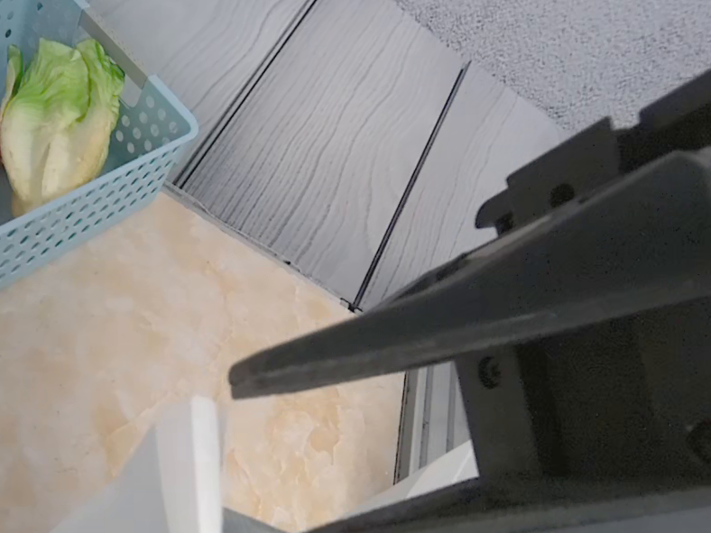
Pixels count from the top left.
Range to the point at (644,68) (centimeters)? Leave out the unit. 58.3
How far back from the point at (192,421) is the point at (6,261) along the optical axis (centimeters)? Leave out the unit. 28.0
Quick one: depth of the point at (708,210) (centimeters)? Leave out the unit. 11.4
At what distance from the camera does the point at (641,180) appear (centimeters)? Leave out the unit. 11.4
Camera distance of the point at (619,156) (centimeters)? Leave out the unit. 14.5
